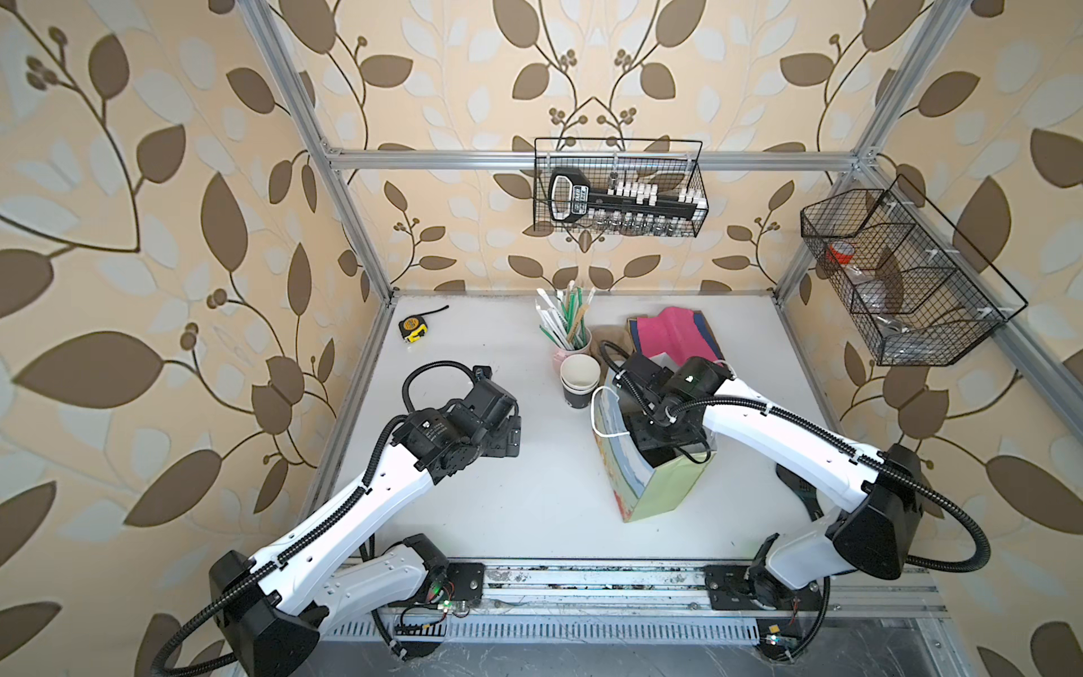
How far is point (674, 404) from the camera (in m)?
0.528
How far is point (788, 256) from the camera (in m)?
1.162
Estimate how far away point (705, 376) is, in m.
0.542
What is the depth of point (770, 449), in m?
0.486
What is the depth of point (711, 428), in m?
0.534
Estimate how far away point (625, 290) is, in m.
1.253
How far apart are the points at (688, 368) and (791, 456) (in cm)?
15.4
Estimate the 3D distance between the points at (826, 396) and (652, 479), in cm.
68.2
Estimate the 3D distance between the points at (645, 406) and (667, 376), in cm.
5.5
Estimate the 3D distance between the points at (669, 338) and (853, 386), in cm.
43.1
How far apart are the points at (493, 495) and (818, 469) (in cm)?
90.7
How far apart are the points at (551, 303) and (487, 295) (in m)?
0.363
